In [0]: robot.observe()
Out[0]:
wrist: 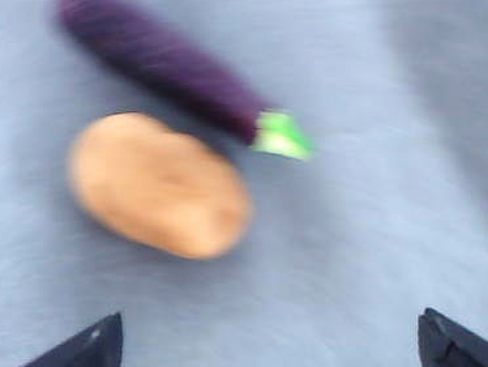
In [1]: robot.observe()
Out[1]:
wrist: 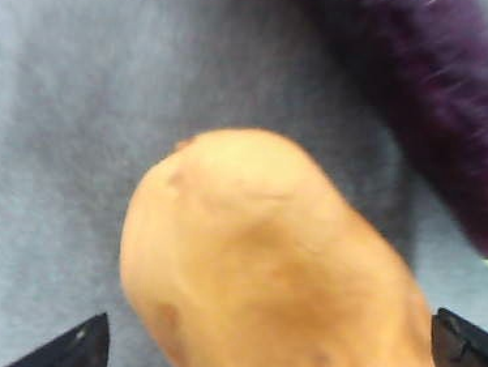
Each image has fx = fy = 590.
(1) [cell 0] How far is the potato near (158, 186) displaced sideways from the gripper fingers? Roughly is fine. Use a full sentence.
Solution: The horizontal offset in the image from the tool tip to the potato near (158, 186) is 57 millimeters left.
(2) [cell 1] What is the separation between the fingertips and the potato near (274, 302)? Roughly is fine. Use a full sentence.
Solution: The gap from the gripper tips to the potato near (274, 302) is around 7 millimeters.
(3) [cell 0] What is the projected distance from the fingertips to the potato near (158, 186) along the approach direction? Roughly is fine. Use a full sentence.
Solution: The axial distance from the jaws to the potato near (158, 186) is 169 millimeters.
